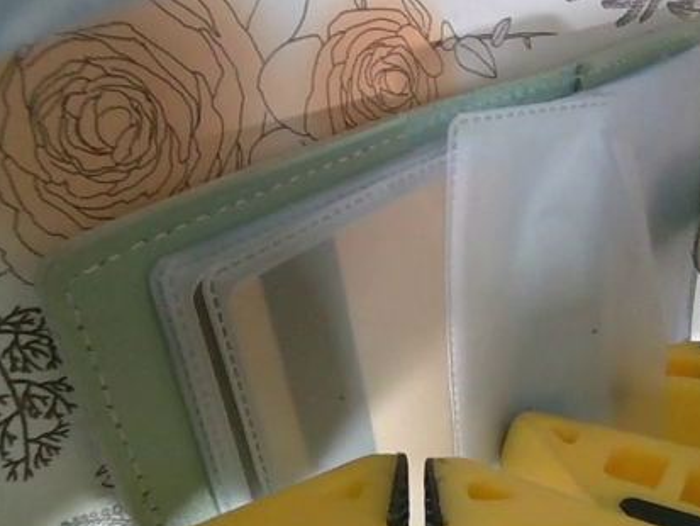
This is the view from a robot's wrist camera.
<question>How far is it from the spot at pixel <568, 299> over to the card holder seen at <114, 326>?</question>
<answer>9.0 centimetres</answer>
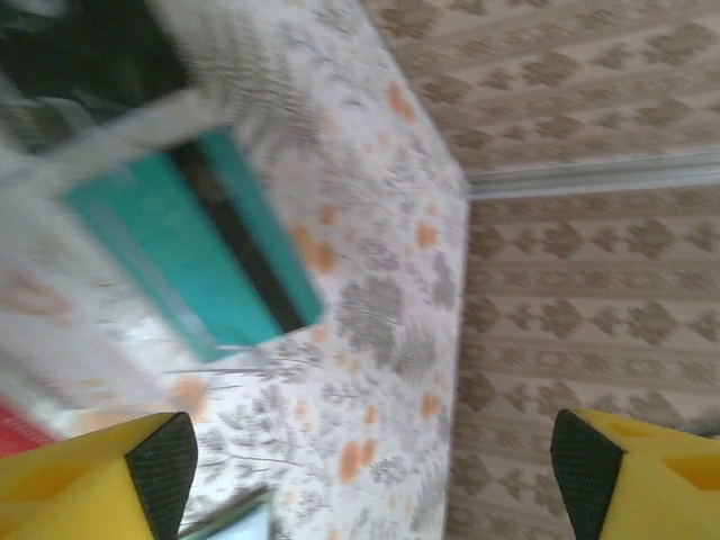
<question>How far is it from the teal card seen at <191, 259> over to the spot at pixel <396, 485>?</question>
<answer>47.4 centimetres</answer>
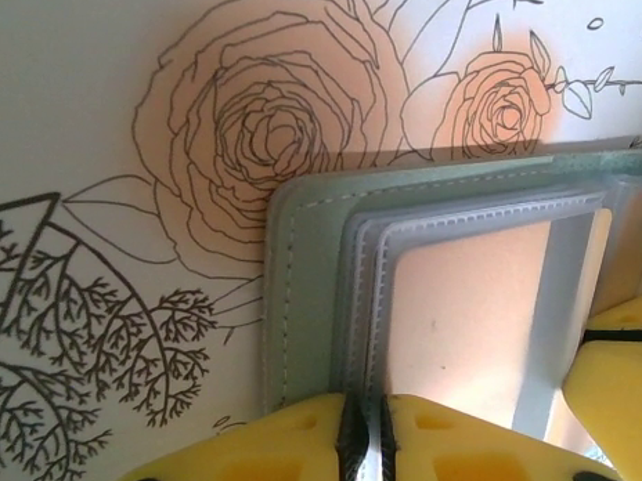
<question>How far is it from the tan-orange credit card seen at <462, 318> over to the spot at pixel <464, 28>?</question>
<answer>4.9 centimetres</answer>
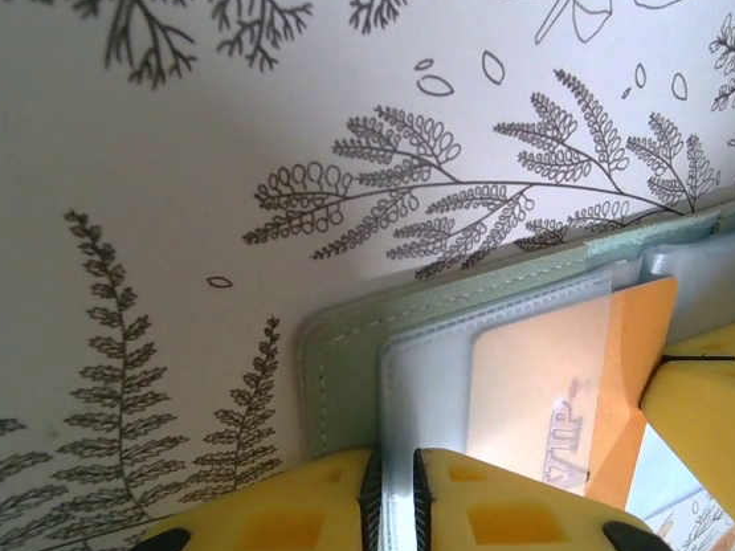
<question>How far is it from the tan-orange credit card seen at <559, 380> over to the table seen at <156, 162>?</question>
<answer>8.5 centimetres</answer>
